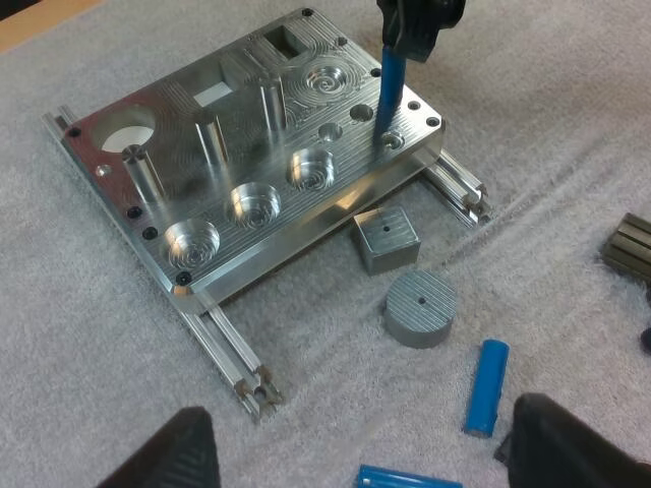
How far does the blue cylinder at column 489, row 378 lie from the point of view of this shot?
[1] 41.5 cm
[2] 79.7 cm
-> [1]
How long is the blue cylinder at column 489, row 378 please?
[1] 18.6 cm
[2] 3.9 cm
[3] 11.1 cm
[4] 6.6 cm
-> [4]
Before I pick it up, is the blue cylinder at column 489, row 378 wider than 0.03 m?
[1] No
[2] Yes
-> [1]
